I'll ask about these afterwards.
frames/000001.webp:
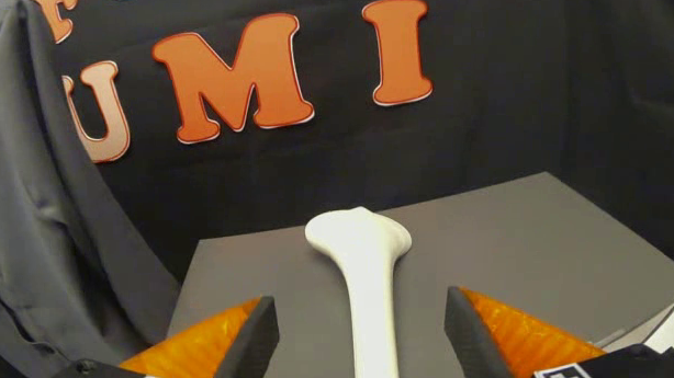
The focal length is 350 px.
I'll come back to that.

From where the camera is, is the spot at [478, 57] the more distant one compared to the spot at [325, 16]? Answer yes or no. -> Yes
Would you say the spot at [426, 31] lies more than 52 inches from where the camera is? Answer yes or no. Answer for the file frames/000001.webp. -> No
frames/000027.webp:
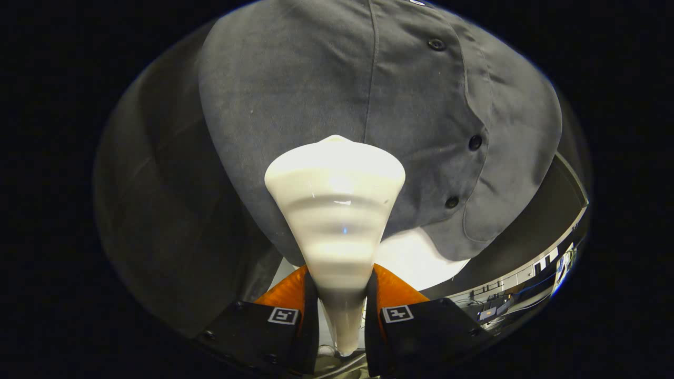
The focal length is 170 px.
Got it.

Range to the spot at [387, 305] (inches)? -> 3.1
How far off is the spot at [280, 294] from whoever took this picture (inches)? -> 3.6
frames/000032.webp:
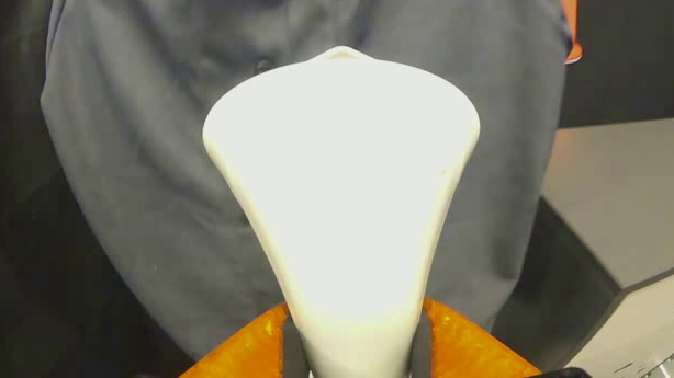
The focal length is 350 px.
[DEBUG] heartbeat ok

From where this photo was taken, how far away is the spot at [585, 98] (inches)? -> 37.0
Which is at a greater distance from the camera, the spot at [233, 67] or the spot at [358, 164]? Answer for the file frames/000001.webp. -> spot at [358, 164]
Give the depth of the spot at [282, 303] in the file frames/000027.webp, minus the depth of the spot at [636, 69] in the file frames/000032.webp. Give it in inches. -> -30.0
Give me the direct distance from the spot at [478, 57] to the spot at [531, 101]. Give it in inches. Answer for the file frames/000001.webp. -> 10.5
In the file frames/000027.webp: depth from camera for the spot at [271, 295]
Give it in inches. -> 3.5
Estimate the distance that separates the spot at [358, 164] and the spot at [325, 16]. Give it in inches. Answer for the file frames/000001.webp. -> 19.2
